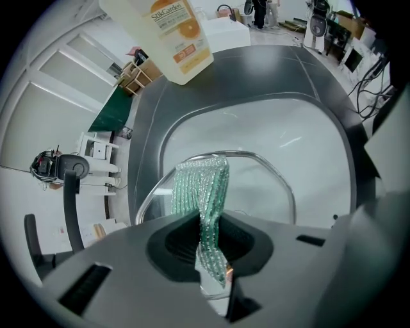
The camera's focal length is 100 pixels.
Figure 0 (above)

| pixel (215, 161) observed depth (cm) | 10.3 |
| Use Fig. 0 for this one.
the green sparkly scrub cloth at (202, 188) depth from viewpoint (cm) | 9.6 |
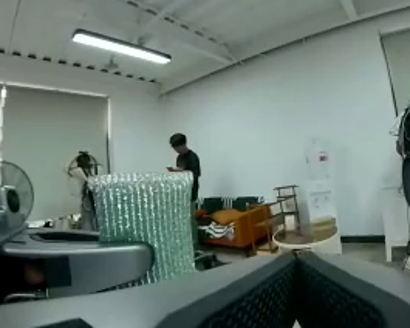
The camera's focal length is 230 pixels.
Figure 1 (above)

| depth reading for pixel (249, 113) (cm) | 319.5 |
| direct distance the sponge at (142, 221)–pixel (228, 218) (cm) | 278.2 |
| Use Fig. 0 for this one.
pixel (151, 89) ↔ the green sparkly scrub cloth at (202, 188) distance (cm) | 28.3 |
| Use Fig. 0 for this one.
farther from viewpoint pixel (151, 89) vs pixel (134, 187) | pixel (151, 89) |
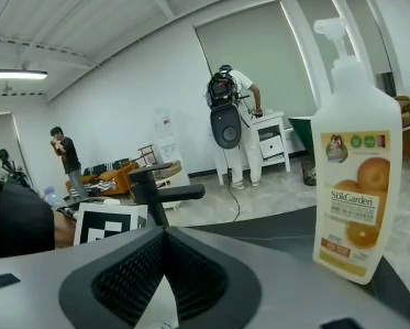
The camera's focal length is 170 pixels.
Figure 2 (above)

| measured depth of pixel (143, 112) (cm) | 267.8 |
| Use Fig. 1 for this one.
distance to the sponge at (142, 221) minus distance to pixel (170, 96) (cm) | -427.3 |
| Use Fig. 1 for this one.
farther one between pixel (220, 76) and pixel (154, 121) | pixel (154, 121) |
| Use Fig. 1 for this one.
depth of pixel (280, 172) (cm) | 289.3 |
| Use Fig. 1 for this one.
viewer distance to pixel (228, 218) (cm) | 288.6 |
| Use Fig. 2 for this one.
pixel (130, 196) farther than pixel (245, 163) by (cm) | 38.9 |
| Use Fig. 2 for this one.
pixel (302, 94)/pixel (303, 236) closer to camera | pixel (303, 236) |
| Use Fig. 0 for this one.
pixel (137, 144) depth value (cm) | 17.7 |
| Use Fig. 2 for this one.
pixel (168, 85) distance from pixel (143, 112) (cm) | 66.6 |
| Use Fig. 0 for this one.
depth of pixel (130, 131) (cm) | 137.8 |
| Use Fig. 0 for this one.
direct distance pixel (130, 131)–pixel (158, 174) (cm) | 182.1 |
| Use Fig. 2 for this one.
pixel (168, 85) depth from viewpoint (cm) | 250.3 |
